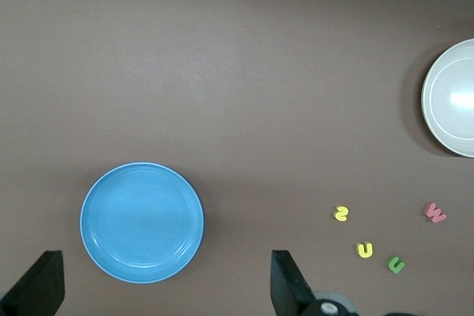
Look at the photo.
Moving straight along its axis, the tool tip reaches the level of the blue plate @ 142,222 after 41 cm.
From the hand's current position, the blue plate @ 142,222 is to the left.
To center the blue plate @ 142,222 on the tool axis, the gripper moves 7 cm left and 14 cm down.
